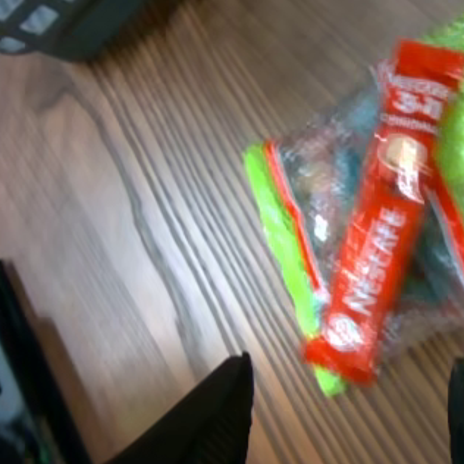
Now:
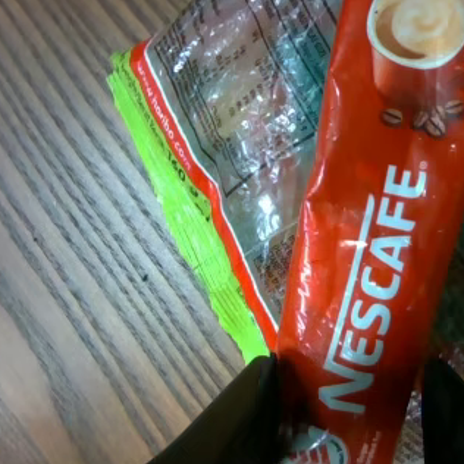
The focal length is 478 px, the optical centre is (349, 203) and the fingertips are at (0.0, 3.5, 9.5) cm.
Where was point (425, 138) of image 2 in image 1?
[402, 200]
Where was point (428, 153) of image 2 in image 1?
[403, 206]
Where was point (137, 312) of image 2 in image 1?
[237, 279]
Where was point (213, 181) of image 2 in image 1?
[298, 209]
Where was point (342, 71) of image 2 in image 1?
[363, 171]
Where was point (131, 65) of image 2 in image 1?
[262, 150]
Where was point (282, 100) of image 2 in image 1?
[338, 180]
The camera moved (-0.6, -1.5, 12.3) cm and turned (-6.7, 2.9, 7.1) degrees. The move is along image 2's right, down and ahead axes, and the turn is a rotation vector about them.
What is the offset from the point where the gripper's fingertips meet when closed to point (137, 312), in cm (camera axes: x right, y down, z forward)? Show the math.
Match in image 1: (237, 279)
Lens distortion: small
Without the rotation = (237, 279) rotated by (6.7, -2.9, -7.1) degrees = (220, 238)
Disparity in x = 220 - 137 = 83 px
Pixels from centre = 220 - 349 = -129 px
Depth = (focal length * move right - pixels from centre * move ahead) / disparity = (478 * (-0.6) - (-129) * 12.3) / 83 = (-286.8 - (-1586.7)) / 83 = 1299.9 / 83 = 15.7 cm
Right of the camera = (x - centre x) * depth / focal length = (137 - 349) * 15.7 / 478 = -7.0 cm
Down from the camera = (y - centre y) * depth / focal length = (312 - 203) * 15.7 / 478 = 3.6 cm
From the fingertips = (right, down, depth) - fingertips = (-7.0, 3.6, 15.7) - (0.0, 3.5, 9.5) = (-7.0, 0.1, 6.2) cm
Would the fingertips close on that exact spot? no
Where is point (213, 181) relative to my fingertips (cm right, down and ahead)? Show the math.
Match in image 1: (298, 209)
Lens distortion: small
Without the rotation = (298, 209) rotated by (6.7, -2.9, -7.1) degrees = (271, 161)
Disparity in x = 271 - 213 = 58 px
Pixels from centre = 271 - 349 = -78 px
Depth = (focal length * move right - pixels from centre * move ahead) / disparity = (478 * (-0.6) - (-78) * 12.3) / 58 = (-286.8 - (-959.4)) / 58 = 672.6 / 58 = 11.6 cm
Right of the camera = (x - centre x) * depth / focal length = (213 - 349) * 11.6 / 478 = -3.3 cm
Down from the camera = (y - centre y) * depth / focal length = (181 - 203) * 11.6 / 478 = -0.5 cm
From the fingertips = (right, down, depth) - fingertips = (-3.3, -0.5, 11.6) - (0.0, 3.5, 9.5) = (-3.3, -4.0, 2.1) cm
Would the fingertips close on that exact spot? no
